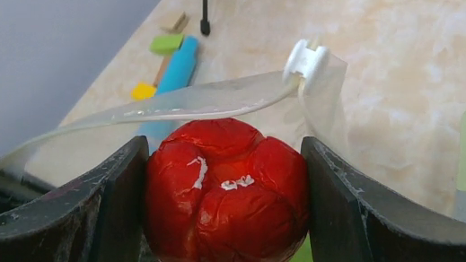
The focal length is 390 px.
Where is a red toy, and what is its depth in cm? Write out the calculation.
Pixel: (226, 202)
Opposite edges: (145, 210), (309, 210)
Size in pixels = 309 - 145 = 164 px
Real size ≈ 4.9 cm
Distance = focal length * real size / size in pixels = 390 * 4.9 / 164 = 11.7 cm
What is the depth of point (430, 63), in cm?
37.3
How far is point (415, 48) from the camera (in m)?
0.390
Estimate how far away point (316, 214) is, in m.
0.118
